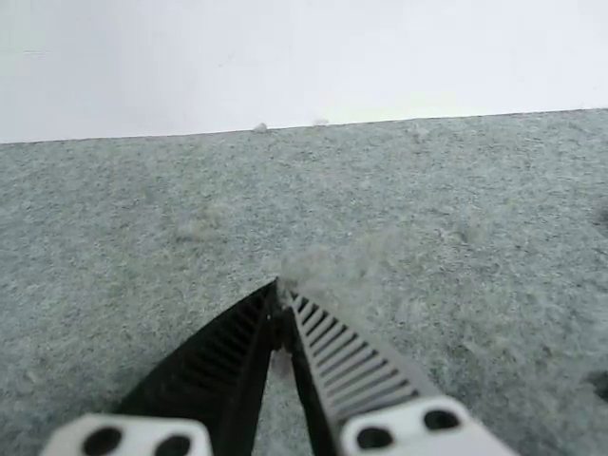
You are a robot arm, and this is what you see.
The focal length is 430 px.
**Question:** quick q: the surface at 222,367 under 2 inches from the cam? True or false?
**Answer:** false

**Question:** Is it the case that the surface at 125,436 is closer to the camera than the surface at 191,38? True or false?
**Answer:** true

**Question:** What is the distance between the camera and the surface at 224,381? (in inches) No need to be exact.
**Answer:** 4 inches

